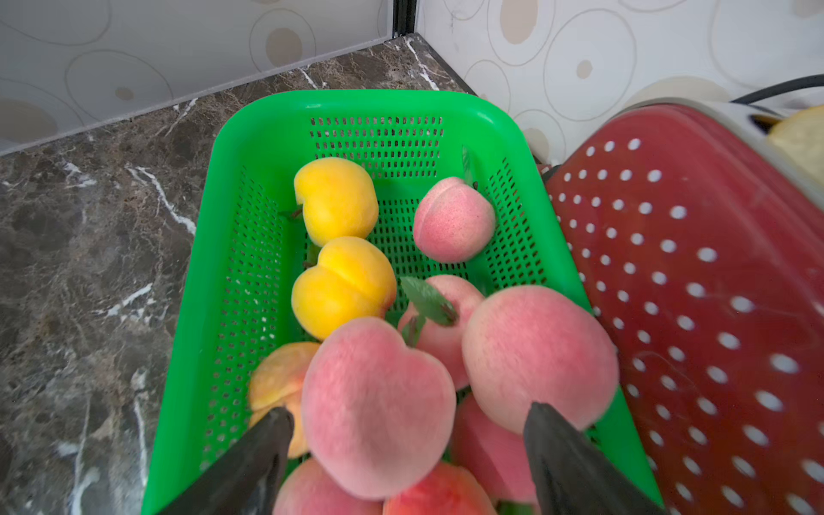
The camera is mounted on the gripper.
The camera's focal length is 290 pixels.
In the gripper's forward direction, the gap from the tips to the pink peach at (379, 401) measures 25 mm.
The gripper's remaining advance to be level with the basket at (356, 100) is 237 mm.
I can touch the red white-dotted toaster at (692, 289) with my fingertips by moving 142 mm to the right, 8 mm up and 62 mm forward.
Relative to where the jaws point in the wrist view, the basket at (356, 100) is 88 mm up.
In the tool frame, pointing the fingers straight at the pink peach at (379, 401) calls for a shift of 15 mm to the left and 24 mm down.
